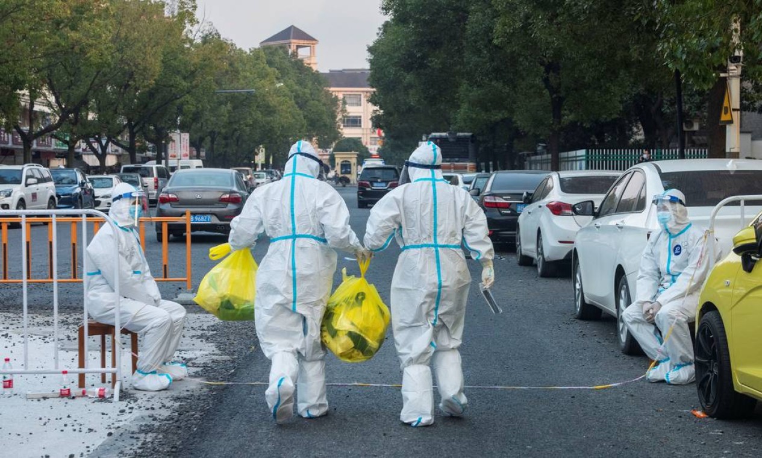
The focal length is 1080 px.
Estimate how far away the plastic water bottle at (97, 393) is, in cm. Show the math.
Edges: (81, 392), (109, 392)
True size ≈ 19.0 cm
Size in the image = 109 - 81 = 28 px
Depth = focal length * true size / size in the image = 1080 * 19.0 / 28 = 732.9 cm
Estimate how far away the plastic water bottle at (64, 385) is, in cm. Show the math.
Edges: (65, 370), (65, 397)
True size ≈ 18.2 cm
Size in the image = 397 - 370 = 27 px
Depth = focal length * true size / size in the image = 1080 * 18.2 / 27 = 728.0 cm
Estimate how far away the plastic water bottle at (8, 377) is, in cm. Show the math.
Edges: (7, 357), (7, 395)
True size ≈ 26.6 cm
Size in the image = 395 - 357 = 38 px
Depth = focal length * true size / size in the image = 1080 * 26.6 / 38 = 756.0 cm
